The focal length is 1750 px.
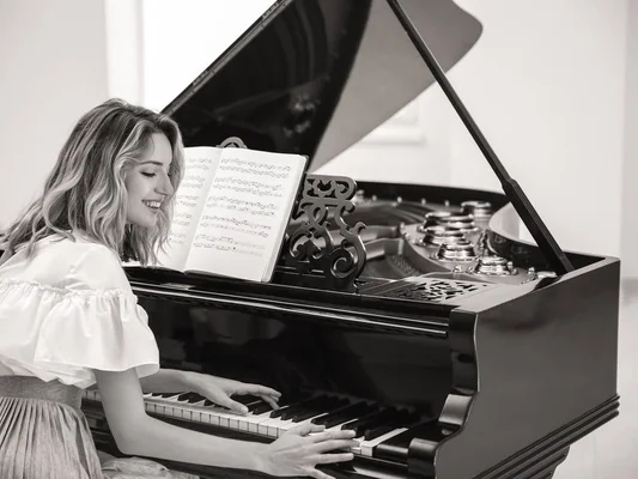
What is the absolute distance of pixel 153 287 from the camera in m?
4.46

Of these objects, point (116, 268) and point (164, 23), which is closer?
point (116, 268)

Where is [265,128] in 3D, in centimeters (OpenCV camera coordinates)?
(-19, -38, 603)

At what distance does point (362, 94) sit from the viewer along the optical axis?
20.7ft

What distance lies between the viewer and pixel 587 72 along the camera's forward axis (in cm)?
1218

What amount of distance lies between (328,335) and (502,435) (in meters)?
0.51

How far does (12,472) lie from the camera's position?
3.52 metres

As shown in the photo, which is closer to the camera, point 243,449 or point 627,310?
point 243,449

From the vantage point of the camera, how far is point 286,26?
5383 millimetres

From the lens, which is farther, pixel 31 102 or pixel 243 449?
pixel 31 102

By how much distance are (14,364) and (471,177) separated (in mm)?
9539

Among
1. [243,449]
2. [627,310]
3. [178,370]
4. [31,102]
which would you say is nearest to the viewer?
[243,449]

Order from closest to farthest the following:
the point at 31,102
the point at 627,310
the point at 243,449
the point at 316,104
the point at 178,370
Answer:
the point at 243,449 → the point at 178,370 → the point at 316,104 → the point at 627,310 → the point at 31,102

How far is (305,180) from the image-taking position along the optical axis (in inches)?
168

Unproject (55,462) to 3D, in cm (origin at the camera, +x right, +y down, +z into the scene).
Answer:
(-53, 45, 355)

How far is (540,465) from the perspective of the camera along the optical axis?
4039mm

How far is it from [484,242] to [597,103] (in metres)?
6.33

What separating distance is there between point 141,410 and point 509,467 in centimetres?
84

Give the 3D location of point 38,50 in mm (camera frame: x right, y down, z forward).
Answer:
(-2172, -1462, 13578)

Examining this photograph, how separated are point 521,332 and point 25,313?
1076 millimetres

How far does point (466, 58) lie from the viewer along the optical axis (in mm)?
12661

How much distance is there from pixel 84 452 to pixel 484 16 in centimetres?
934

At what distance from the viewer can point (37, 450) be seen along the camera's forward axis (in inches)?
140
